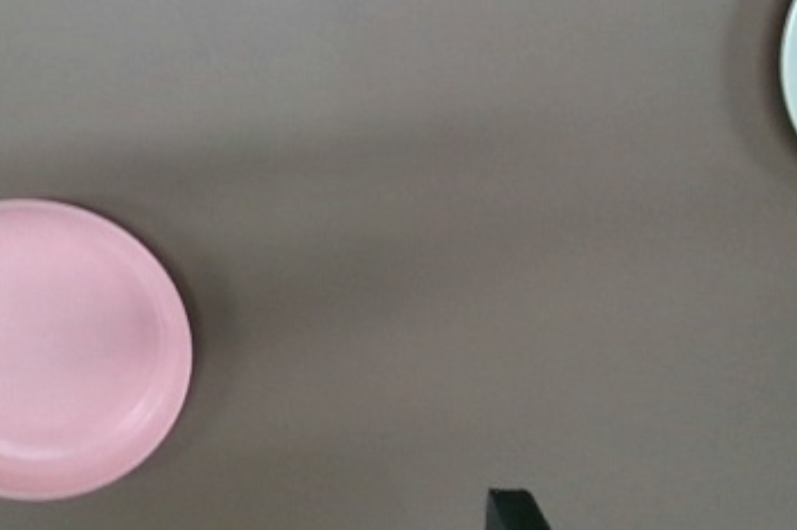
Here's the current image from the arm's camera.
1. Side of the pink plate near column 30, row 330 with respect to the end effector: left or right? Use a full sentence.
For alignment with the pink plate, the direction of travel is left.
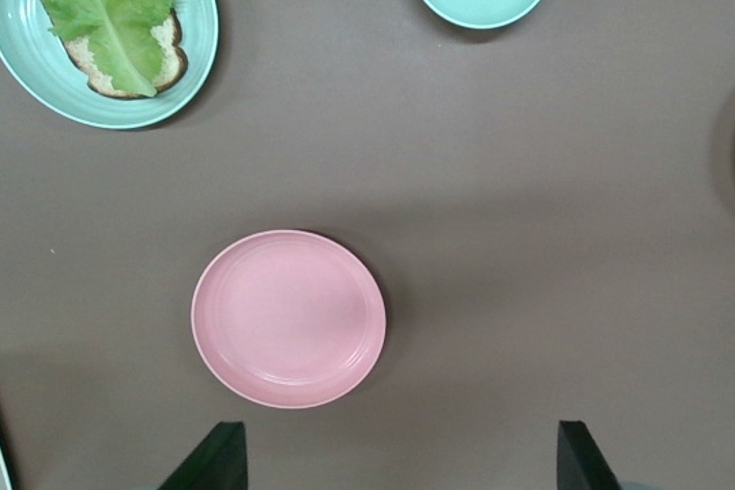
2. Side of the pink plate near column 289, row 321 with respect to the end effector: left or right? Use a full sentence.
For alignment with the pink plate, the direction of travel is left.
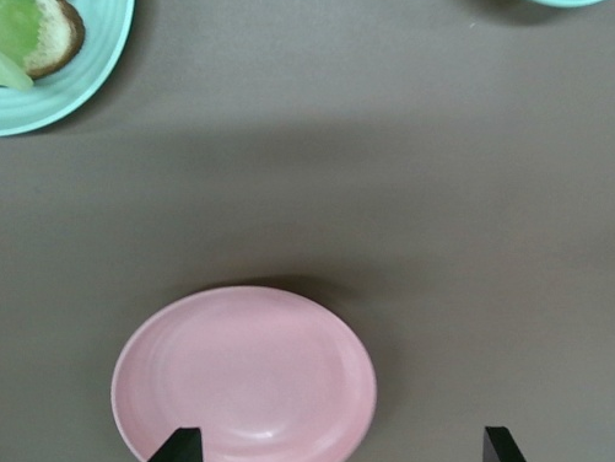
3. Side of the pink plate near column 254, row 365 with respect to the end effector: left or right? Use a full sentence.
For alignment with the pink plate, the direction of travel is left.
